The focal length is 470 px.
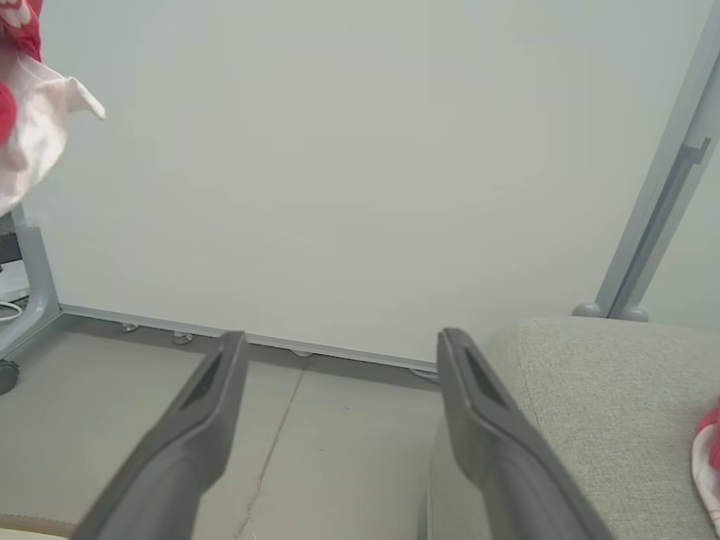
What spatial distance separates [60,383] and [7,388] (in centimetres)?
7.9

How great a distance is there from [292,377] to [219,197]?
0.351m

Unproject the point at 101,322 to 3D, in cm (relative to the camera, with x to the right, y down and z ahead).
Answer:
(-54.0, 10.9, 93.4)

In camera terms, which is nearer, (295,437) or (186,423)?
(186,423)

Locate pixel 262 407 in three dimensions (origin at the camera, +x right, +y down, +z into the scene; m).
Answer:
(-0.167, 0.236, 0.774)

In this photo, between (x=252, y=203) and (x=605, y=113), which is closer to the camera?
(x=605, y=113)

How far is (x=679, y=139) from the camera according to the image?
0.638 meters

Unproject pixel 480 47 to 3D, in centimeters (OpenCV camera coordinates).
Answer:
(15.1, -28.0, 61.2)

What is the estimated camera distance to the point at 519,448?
0.238ft

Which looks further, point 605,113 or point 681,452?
point 605,113

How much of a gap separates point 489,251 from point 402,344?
219 millimetres

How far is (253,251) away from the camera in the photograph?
2.493 ft

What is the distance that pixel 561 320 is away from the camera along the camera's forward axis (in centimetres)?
47.6

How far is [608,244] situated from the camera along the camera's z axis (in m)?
0.708

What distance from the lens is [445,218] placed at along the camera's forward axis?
0.711m

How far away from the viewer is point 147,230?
75.9cm

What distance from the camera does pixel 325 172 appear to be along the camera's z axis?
0.695 m

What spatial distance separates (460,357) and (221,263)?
2.381ft

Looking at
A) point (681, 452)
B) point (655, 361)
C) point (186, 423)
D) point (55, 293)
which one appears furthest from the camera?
point (55, 293)

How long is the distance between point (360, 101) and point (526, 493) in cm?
64.0

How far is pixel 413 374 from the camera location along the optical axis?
910mm

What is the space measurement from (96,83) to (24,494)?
58.0 cm

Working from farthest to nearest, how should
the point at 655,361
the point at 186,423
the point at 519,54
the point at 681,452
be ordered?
the point at 519,54, the point at 655,361, the point at 681,452, the point at 186,423
